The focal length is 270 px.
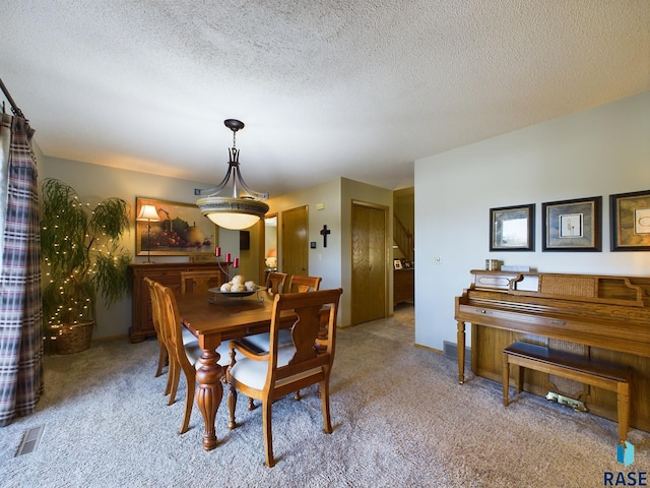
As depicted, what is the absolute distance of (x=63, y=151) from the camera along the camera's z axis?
3.17 metres

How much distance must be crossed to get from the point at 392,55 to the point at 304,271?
3.79m

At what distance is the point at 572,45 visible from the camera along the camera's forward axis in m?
1.53

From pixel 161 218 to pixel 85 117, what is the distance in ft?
6.12

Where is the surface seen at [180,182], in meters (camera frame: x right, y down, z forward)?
(-2.31, -0.98, 4.25)

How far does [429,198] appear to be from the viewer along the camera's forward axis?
3320 millimetres

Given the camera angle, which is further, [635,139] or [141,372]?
[141,372]

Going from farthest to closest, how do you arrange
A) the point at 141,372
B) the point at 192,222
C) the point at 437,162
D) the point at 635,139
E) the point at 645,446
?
the point at 192,222 > the point at 437,162 > the point at 141,372 > the point at 635,139 > the point at 645,446

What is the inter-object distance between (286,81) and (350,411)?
8.00 feet

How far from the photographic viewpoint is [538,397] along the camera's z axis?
87.0 inches

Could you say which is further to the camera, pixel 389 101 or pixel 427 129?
pixel 427 129

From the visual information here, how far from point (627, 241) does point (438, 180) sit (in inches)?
67.0

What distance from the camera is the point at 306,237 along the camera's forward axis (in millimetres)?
4863

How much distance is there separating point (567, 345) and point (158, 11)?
3.51m

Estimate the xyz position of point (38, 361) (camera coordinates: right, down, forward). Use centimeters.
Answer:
(-227, 93, 211)

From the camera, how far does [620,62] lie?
1666 millimetres

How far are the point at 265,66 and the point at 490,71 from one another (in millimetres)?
1474

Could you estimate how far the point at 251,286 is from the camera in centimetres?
251

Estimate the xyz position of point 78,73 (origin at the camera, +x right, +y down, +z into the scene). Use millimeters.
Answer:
(-1648, -1138, 1779)

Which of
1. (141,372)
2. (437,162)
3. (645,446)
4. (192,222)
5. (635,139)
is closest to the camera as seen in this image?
(645,446)

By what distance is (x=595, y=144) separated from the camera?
2.21 m

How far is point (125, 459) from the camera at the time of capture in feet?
5.04

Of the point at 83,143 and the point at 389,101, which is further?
the point at 83,143
